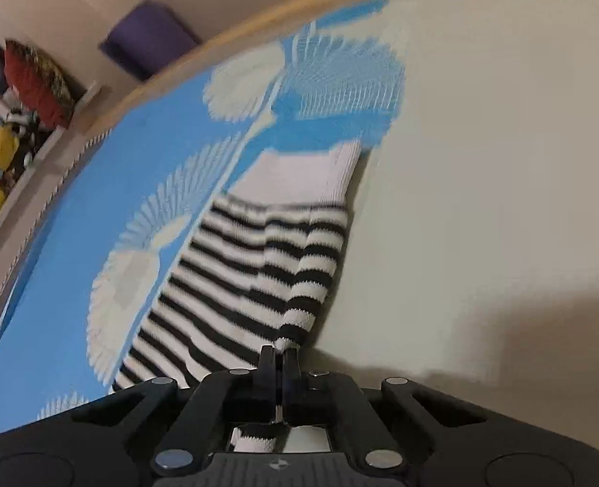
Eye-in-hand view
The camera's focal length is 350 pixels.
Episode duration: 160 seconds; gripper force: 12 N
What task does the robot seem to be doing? It seems to be handling or folding a striped piece of cloth.
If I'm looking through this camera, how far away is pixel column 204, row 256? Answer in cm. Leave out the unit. 25.4
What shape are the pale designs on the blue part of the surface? Fan-like, with radiating lines
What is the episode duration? 160 seconds
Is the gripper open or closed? Closed, or nearly so
